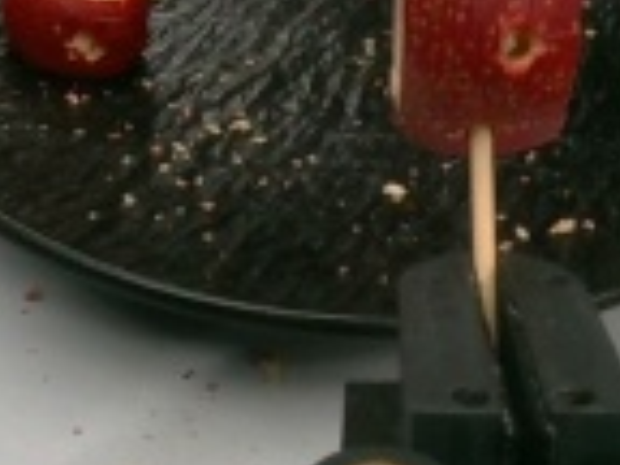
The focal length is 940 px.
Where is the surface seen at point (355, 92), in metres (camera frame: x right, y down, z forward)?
(0.011, -0.031, 0.212)

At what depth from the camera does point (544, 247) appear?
0.17m

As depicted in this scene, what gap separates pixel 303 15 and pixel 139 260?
0.10 meters

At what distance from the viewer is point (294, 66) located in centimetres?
21.8

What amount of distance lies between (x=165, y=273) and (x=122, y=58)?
0.222ft

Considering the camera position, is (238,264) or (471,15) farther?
(238,264)

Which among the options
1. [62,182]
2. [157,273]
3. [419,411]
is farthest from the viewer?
[62,182]

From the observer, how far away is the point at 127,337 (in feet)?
0.56

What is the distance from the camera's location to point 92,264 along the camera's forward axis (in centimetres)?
15.0

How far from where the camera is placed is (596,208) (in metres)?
0.18

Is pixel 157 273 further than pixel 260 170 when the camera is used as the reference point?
No

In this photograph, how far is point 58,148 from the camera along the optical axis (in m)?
0.18

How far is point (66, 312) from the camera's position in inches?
6.81

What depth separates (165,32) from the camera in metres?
0.22

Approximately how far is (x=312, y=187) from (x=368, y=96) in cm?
3.6

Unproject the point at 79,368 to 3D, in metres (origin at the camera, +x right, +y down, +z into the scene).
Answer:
(-0.039, 0.024, 0.164)

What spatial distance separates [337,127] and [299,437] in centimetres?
7.3
